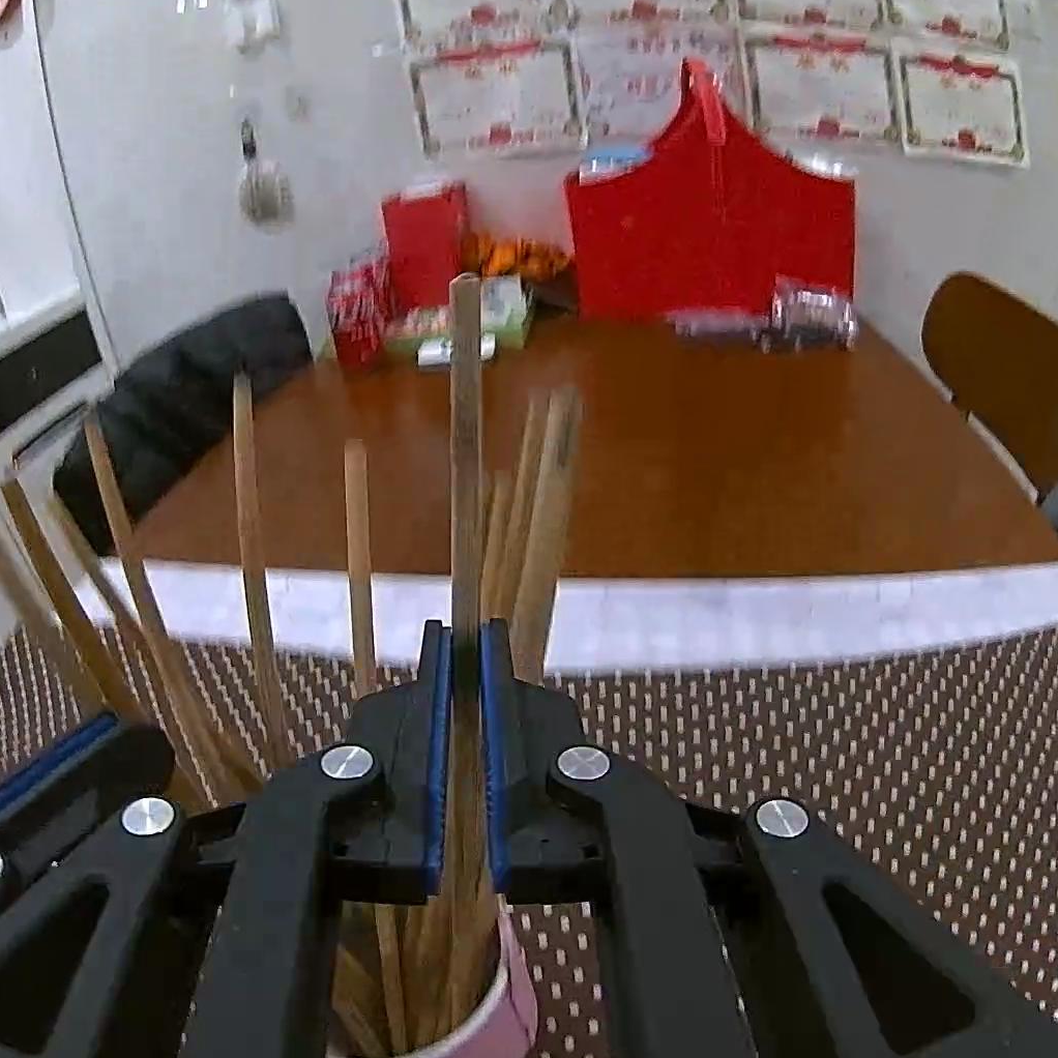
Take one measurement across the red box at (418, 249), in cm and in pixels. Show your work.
Real span: about 11.2 cm
Opposite edges: (388, 253), (461, 244)
Apparent span = sqrt((461 - 388)^2 + (253 - 244)^2) = 74 px
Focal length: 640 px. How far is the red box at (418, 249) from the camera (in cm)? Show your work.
Distance from the camera = focal length * real span / apparent span = 640 * 11.2 / 74 = 96.9 cm
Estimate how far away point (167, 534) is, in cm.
54.6
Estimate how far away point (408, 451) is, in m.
0.611
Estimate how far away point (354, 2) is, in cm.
84.8
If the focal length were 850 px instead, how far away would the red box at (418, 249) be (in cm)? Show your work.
Distance from the camera = focal length * real span / apparent span = 850 * 11.2 / 74 = 128.6 cm
